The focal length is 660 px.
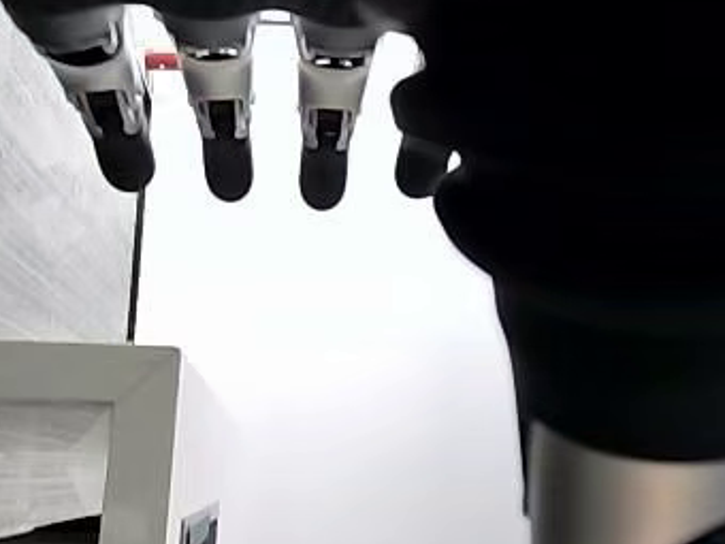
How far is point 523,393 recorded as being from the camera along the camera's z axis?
0.071 metres

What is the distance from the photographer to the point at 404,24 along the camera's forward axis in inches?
2.70

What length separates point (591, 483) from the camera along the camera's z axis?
65 mm

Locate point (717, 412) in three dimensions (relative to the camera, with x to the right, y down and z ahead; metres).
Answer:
(0.030, 0.012, 0.057)

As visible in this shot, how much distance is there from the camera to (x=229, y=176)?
0.202m

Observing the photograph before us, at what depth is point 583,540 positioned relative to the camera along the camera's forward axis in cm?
6.8

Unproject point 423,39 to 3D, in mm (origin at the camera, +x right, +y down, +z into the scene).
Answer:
(6, -22, 67)

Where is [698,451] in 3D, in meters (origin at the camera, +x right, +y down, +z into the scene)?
(0.030, 0.016, 0.060)

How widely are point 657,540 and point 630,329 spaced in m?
0.026

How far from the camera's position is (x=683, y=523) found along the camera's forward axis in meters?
0.065

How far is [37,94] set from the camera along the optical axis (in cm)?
200.8

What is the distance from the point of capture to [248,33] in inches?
4.50

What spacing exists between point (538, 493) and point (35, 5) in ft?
0.295

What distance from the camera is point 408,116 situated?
76mm
